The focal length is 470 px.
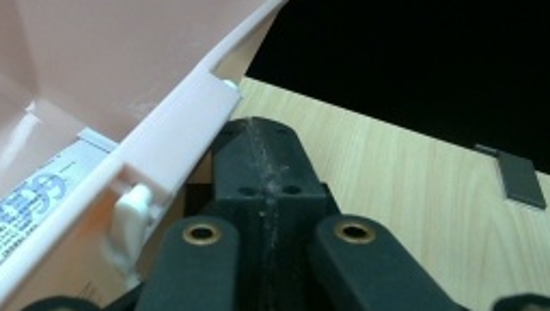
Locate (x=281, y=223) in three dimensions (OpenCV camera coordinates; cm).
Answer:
(0.1, 1.1, 8.1)

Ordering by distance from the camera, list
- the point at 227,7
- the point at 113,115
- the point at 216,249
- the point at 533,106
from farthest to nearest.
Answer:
the point at 533,106, the point at 113,115, the point at 227,7, the point at 216,249

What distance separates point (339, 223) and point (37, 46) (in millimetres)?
210

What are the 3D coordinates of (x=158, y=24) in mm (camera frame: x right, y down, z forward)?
(-51, -58, 199)

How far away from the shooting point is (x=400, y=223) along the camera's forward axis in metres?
0.254

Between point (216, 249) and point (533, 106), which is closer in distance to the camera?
point (216, 249)

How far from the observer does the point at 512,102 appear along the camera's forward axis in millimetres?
673

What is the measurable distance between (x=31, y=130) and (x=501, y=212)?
0.845ft

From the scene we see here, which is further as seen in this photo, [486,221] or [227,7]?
[486,221]

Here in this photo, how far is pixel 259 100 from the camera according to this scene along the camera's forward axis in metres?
0.314

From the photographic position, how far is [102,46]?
0.700 feet

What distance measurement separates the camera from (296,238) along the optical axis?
8.1 centimetres

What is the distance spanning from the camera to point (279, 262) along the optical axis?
8.1 cm

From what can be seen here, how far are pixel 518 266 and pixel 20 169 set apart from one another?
24.8cm

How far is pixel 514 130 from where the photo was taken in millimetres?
704

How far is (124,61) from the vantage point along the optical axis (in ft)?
0.702

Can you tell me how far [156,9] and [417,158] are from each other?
18.4 centimetres

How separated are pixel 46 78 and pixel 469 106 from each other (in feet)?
1.967

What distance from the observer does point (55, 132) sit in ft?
0.756

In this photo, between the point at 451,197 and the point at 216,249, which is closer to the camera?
the point at 216,249

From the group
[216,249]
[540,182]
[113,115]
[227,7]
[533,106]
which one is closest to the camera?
[216,249]

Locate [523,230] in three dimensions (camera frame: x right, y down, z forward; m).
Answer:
(0.131, 0.039, 0.272)

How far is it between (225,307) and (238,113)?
0.812 feet
